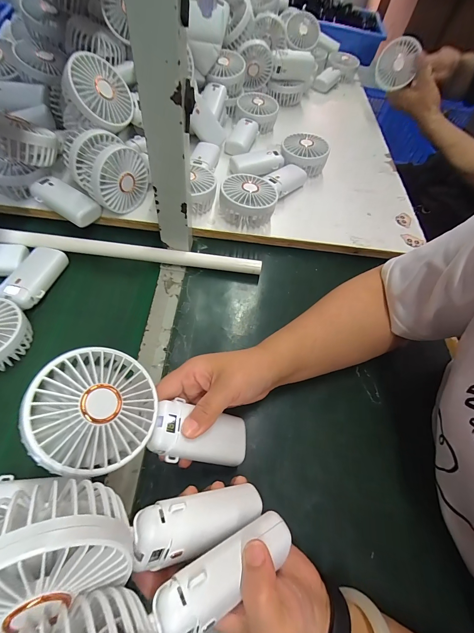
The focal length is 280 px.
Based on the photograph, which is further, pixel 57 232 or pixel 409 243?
pixel 409 243

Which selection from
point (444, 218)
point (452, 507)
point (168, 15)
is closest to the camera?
point (168, 15)

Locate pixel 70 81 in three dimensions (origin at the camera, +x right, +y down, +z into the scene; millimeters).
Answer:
(-209, -294, 355)

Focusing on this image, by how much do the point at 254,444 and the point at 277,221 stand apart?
33.7 centimetres

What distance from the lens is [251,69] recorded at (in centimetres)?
59.7

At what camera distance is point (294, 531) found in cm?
27.2

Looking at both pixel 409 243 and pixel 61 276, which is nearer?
pixel 61 276

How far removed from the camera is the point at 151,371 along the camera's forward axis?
1.106 feet

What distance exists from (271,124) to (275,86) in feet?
0.462

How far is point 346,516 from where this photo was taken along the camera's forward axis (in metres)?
0.284

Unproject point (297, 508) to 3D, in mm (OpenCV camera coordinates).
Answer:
(60, 192, 284)

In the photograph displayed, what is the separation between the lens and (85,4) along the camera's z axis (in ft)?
1.457

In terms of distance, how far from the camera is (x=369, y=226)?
0.486 m

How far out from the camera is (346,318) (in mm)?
313

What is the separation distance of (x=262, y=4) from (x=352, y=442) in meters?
0.946

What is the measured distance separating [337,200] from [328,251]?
126 millimetres

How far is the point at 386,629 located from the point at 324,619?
0.058m

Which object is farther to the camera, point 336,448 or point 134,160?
point 134,160

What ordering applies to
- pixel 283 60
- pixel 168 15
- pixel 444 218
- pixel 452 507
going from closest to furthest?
pixel 168 15, pixel 452 507, pixel 283 60, pixel 444 218

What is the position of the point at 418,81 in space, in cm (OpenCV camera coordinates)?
(41.5, -53.6, 64.9)

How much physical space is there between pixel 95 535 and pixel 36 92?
1.983 ft

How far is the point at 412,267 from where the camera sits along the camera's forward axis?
0.302m

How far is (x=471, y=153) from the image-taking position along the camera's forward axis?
63.0 centimetres
